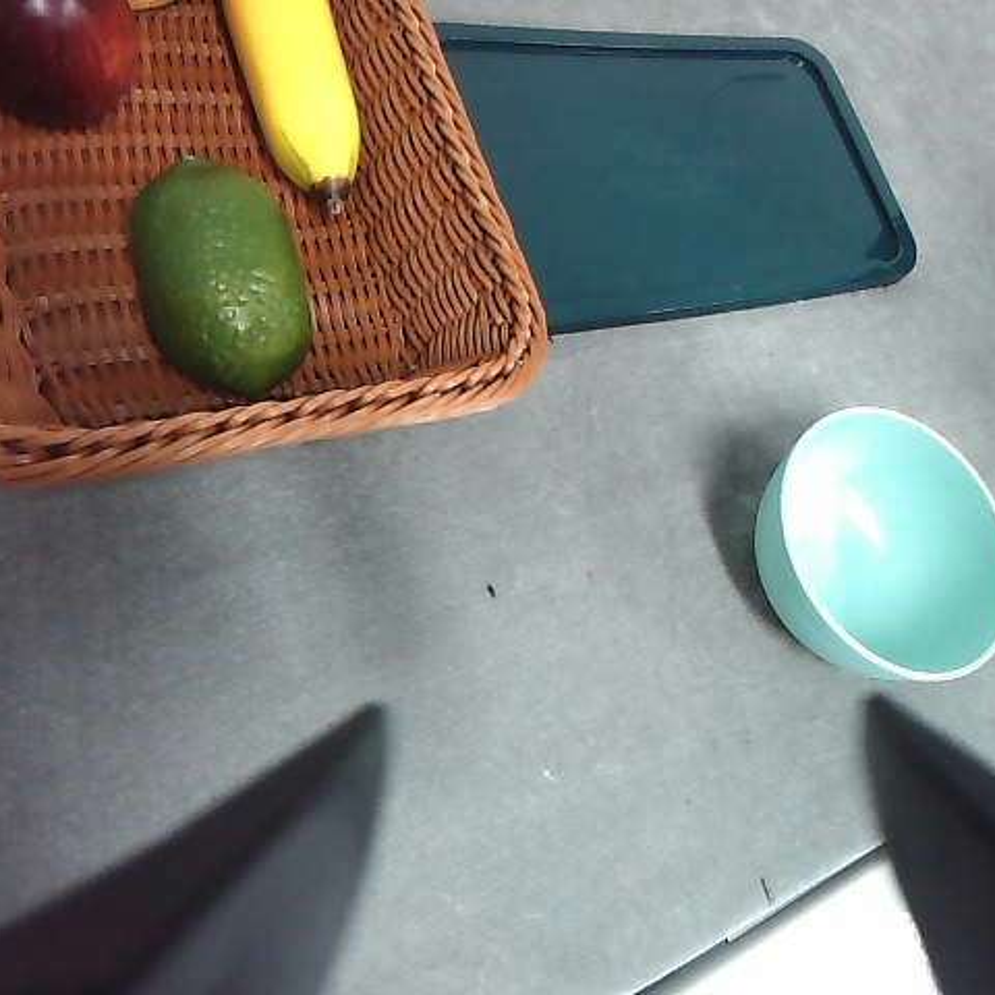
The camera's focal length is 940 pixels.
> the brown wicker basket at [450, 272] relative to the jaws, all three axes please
left 6.9 centimetres, up 2.6 centimetres, forward 26.3 centimetres
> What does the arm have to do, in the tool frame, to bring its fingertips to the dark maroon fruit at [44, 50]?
left 19.1 centimetres, up 10.0 centimetres, forward 23.2 centimetres
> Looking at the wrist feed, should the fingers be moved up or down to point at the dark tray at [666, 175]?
up
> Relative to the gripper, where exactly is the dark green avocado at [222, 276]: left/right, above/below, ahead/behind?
left 12.9 centimetres, up 3.2 centimetres, forward 19.8 centimetres
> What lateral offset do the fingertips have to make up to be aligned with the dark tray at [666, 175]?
right 1.8 centimetres
